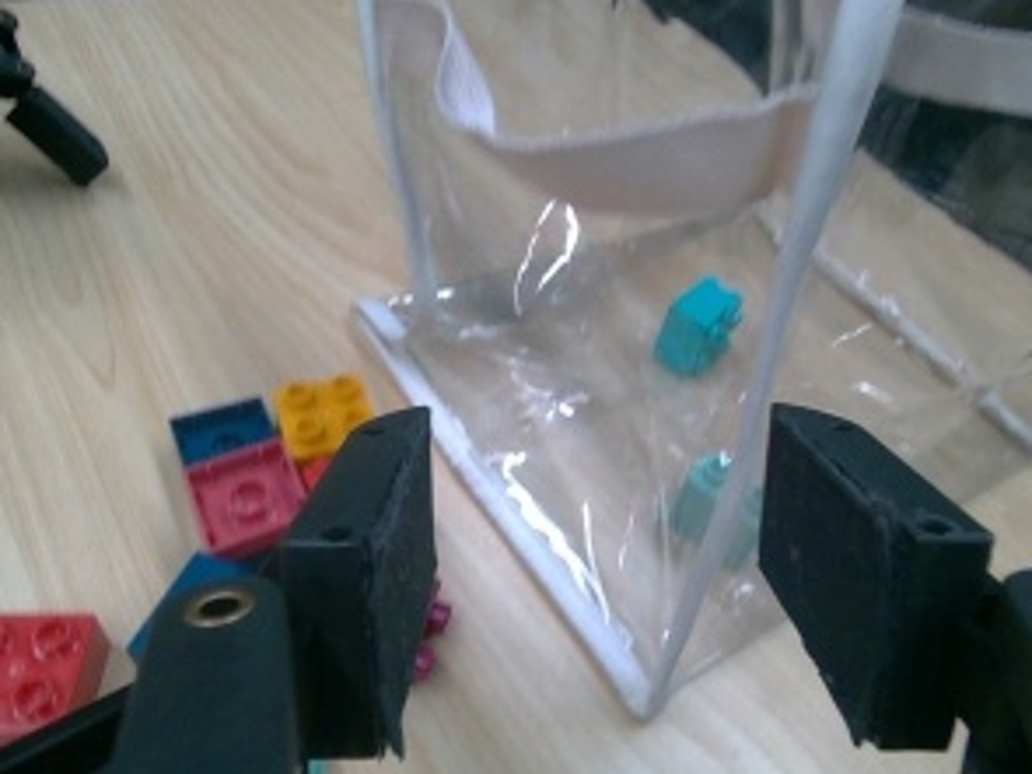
**Question:** Not the length, the width: how wide is the teal plastic building brick at (704, 313)?
a) 0.13 meters
b) 0.05 meters
c) 0.03 meters
d) 0.08 meters
**Answer:** c)

**Question:** how long is the thing, the teal plastic building brick at (704, 313)
a) 0.03 meters
b) 0.11 meters
c) 0.04 meters
d) 0.07 meters
**Answer:** c)

**Question:** What is the distance between the camera and the teal plastic building brick at (704, 313)?
a) 0.68 meters
b) 0.15 meters
c) 0.32 meters
d) 1.44 meters
**Answer:** c)

